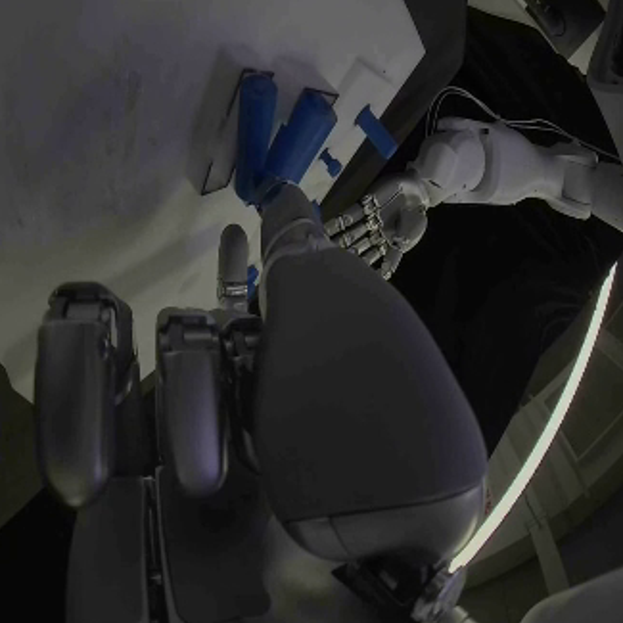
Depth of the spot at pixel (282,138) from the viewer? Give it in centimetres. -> 11.3 centimeters
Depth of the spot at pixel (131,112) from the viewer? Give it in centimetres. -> 6.1 centimeters
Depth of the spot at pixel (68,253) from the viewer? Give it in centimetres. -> 7.4 centimeters
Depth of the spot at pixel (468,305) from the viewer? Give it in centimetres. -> 86.2 centimeters
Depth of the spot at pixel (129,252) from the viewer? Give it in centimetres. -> 10.9 centimeters
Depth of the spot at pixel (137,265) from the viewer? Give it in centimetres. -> 12.2 centimeters
